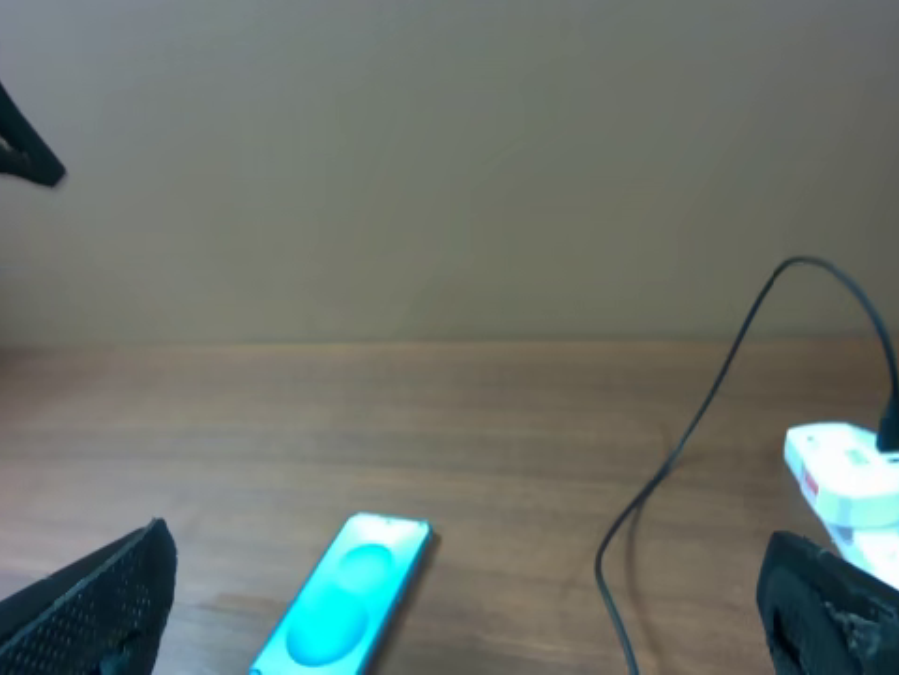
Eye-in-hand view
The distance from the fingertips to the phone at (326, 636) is 315mm.
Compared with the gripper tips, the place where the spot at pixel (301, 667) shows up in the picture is lower.
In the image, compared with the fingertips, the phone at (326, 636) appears lower.
